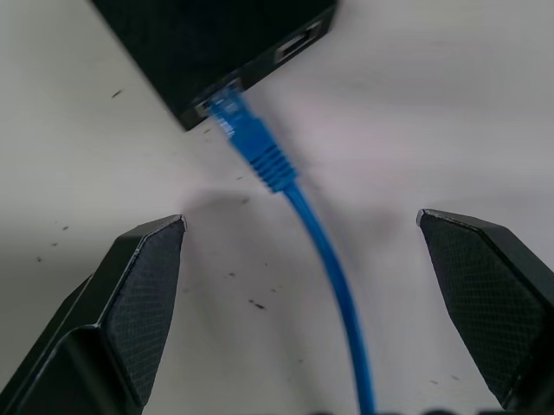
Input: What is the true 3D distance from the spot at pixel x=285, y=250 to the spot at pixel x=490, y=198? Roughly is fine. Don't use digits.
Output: seven centimetres
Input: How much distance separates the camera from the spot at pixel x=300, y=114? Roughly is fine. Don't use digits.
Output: eleven centimetres
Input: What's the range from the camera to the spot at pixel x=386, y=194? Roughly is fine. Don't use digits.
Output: ten centimetres
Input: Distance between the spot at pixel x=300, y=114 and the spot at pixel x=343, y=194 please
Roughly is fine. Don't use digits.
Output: three centimetres
